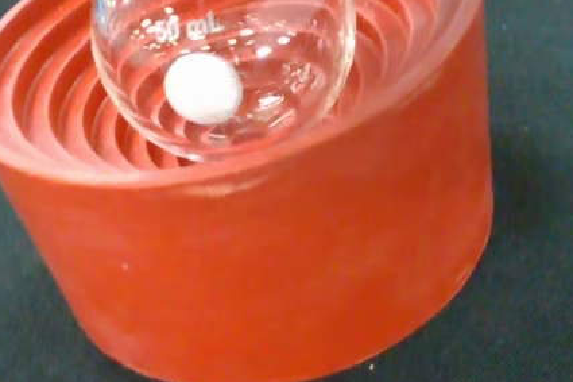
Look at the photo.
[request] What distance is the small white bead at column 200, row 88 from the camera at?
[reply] 14 centimeters.
